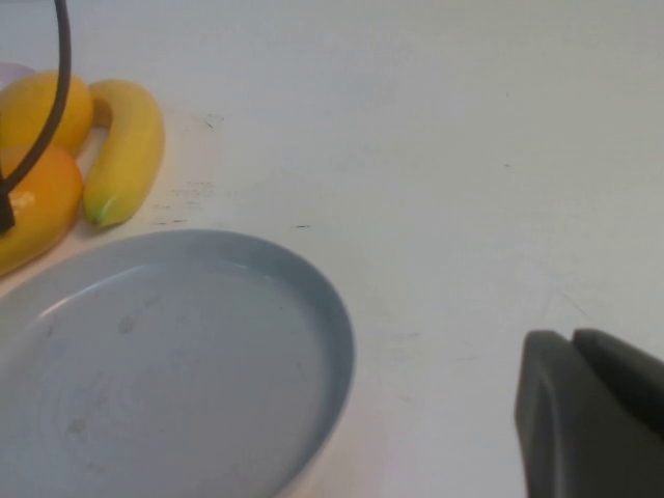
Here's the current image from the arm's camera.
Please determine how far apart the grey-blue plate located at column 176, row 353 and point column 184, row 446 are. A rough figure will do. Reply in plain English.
Looks like 50 millimeters.
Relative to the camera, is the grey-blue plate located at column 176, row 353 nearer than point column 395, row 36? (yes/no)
yes
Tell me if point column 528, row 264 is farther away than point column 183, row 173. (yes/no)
no
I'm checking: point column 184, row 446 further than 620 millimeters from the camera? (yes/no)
no
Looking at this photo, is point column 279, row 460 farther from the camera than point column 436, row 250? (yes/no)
no
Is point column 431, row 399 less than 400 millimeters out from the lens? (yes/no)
yes
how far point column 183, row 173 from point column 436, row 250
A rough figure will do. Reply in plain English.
My estimate is 172 millimeters.
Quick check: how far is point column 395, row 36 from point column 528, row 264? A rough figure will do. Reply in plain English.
They're about 301 millimeters apart.
